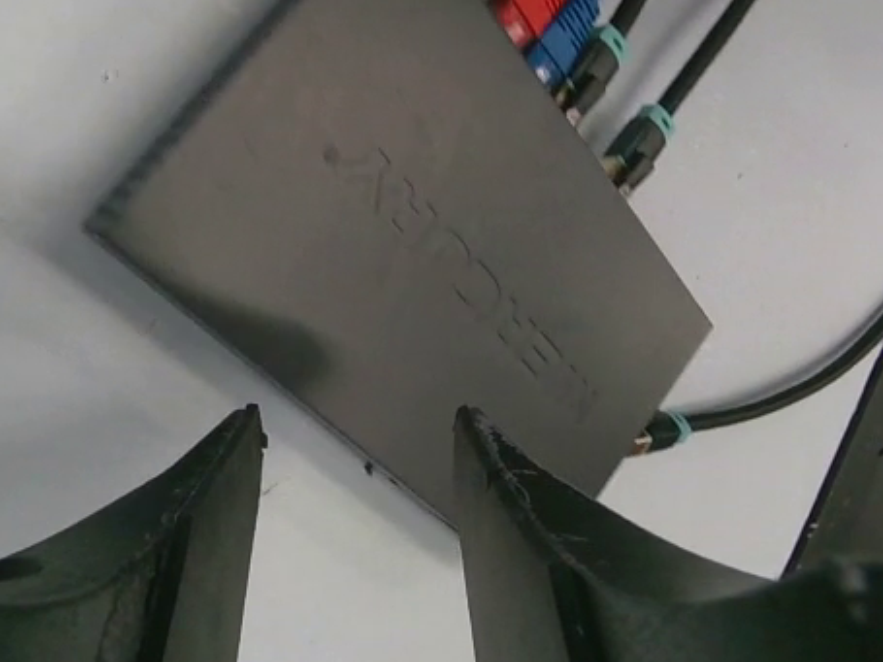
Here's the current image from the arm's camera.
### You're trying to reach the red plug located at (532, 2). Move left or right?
right

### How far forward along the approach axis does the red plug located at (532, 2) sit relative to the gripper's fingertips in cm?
about 10.5 centimetres

